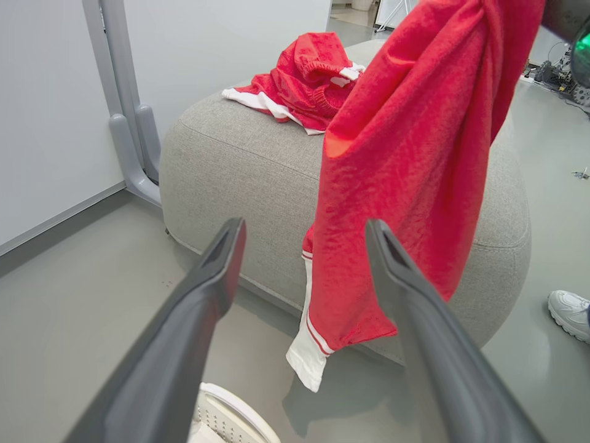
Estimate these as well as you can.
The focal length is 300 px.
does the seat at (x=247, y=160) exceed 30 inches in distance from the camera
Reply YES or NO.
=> NO
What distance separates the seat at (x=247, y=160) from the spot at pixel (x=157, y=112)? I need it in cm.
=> 44.8
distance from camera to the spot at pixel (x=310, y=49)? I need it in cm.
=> 41.3
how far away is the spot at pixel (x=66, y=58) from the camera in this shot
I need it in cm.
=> 49.3
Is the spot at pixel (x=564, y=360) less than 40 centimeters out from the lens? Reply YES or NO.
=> NO
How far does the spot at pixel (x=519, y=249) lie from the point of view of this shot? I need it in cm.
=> 33.9
